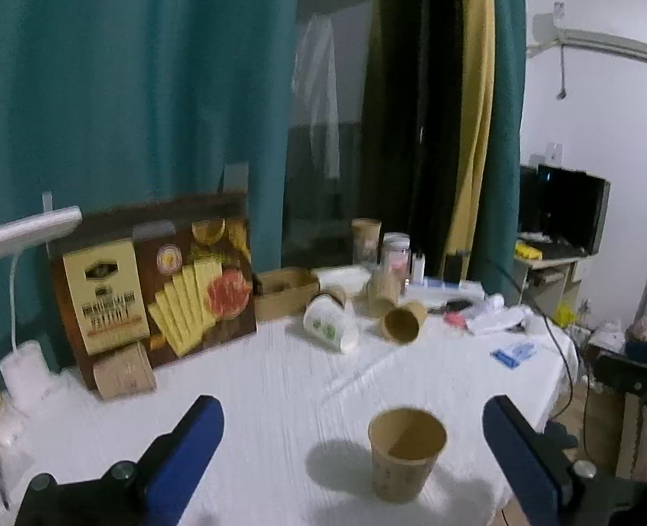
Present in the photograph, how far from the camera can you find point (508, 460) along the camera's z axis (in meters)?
0.08

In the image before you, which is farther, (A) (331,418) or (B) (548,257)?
(B) (548,257)

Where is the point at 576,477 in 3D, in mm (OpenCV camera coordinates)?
(63, 52, 52)

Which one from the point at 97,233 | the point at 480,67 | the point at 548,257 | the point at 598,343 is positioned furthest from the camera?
the point at 598,343

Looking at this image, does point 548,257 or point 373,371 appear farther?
point 548,257

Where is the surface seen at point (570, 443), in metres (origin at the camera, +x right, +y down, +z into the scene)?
(1.125, 0.798, 1.044)

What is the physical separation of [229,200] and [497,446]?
0.51 m

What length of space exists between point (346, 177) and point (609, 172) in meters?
1.67

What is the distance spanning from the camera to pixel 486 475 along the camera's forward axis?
0.29m

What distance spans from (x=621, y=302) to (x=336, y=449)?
88.51 inches

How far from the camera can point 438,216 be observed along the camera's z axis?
49.80 inches

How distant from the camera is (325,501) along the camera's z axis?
276mm

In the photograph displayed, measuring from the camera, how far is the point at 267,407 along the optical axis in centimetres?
41.8

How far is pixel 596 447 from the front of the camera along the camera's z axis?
101.0 centimetres

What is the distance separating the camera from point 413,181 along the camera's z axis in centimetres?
129.0

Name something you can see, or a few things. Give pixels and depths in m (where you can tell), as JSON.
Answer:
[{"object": "white tablecloth", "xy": [274, 396], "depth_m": 0.441}, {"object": "brown paper cup", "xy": [406, 453]}]

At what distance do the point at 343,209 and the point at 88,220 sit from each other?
1.29 meters

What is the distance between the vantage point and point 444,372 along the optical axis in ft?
1.60
